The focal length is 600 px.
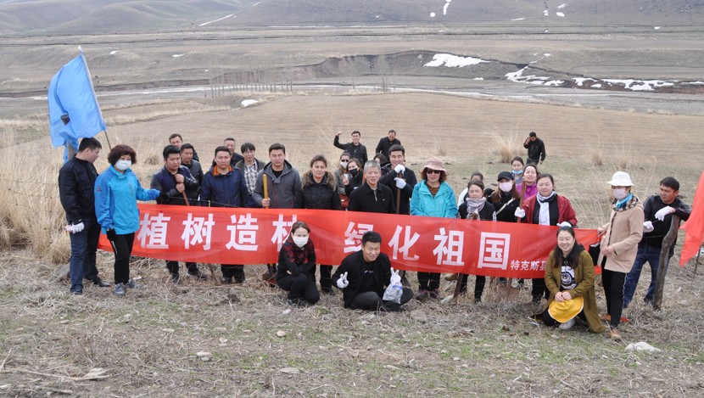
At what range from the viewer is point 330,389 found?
4.54 meters

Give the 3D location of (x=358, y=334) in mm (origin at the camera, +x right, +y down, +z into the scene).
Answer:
(60, 1276, 5656)

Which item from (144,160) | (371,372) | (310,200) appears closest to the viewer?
(371,372)

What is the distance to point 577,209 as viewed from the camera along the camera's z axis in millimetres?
11352

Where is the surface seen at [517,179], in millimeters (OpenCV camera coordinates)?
(2336, -275, 8477)

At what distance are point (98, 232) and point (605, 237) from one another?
5558mm

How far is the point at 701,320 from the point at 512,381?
308 centimetres

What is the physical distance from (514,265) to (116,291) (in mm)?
4481

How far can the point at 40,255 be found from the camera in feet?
26.0

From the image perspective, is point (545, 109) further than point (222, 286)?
Yes

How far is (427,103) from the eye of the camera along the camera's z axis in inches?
1197

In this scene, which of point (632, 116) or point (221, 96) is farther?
point (221, 96)

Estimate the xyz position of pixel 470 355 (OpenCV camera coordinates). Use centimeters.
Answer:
(104, 138, 529)

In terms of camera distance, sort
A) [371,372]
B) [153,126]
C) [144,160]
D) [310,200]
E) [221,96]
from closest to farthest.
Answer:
1. [371,372]
2. [310,200]
3. [144,160]
4. [153,126]
5. [221,96]

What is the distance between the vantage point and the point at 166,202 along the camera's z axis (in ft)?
24.8

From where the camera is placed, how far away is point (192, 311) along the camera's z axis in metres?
6.13

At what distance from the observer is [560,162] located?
53.8ft

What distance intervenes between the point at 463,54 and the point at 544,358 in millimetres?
65549

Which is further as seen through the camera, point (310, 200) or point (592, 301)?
point (310, 200)

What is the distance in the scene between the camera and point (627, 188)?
20.1ft

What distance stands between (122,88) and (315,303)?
52.3m

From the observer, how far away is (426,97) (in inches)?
1294

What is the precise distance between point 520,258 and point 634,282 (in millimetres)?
1279
